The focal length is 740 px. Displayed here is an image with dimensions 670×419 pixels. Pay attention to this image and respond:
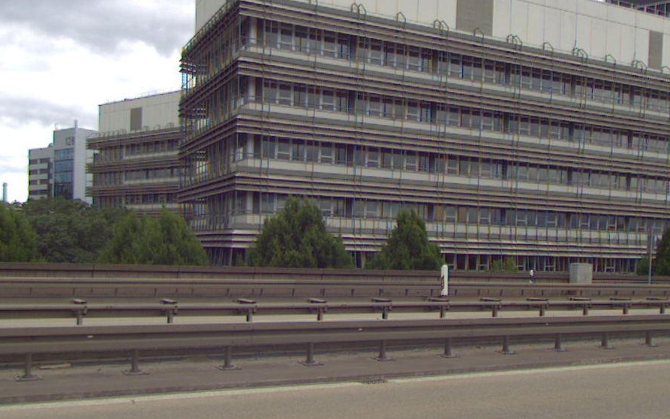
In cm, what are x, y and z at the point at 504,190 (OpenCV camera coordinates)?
(1605, -168, 7139)

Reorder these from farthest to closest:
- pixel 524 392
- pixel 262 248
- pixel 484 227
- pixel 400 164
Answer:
pixel 484 227
pixel 400 164
pixel 262 248
pixel 524 392

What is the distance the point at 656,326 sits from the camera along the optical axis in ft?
54.1

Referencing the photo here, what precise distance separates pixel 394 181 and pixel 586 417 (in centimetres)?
5601

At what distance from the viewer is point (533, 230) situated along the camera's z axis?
71.4 m

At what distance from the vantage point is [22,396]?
25.5 feet

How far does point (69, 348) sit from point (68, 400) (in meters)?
2.19

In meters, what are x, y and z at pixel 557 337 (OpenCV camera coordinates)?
(4.33, 2.39, 14.41)

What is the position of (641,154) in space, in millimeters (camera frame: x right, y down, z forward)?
(31914, -5426, 79264)

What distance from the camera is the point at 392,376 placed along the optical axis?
992 cm

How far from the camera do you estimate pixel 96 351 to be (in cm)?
981

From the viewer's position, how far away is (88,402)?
7.45 meters

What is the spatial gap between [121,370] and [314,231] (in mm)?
29403

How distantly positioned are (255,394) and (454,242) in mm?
59414

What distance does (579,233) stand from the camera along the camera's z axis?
7426cm

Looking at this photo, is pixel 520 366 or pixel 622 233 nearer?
pixel 520 366

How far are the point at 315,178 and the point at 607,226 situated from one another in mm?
35148

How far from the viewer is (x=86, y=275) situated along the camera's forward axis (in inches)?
900

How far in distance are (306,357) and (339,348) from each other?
1.22m

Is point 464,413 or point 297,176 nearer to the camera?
point 464,413

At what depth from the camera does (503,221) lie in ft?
234

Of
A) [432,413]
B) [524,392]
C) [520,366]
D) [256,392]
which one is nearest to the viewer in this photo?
[432,413]

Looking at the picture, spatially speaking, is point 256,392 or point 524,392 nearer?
point 256,392
